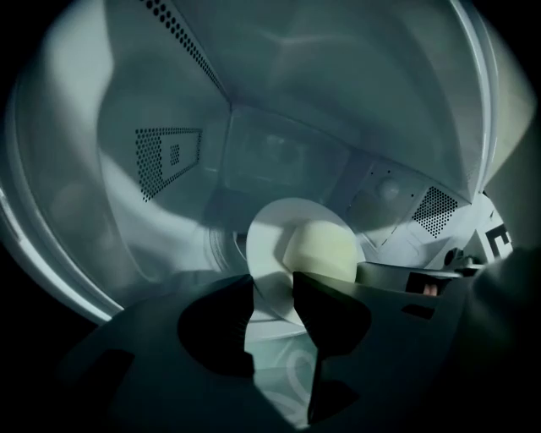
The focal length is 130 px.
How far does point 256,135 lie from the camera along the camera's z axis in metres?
0.211

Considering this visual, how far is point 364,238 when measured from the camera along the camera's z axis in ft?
0.658

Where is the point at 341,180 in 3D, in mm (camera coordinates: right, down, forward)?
(161, -76, 269)

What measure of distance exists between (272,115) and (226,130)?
3.32 inches

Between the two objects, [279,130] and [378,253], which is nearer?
[378,253]

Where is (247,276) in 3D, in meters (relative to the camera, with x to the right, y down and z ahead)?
(-0.018, 0.047, 0.089)

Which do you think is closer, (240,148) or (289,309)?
(289,309)

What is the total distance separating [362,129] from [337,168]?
115 millimetres

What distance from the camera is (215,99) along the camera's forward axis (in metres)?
0.128

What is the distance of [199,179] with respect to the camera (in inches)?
7.17

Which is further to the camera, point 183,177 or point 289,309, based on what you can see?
point 183,177

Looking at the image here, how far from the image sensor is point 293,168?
0.842ft

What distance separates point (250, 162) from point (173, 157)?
0.481 ft

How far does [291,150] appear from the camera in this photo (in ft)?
0.771

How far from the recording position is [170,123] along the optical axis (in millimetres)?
83

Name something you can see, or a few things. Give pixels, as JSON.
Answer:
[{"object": "food", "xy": [321, 249]}]

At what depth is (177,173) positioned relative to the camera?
127mm

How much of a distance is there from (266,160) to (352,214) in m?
0.204
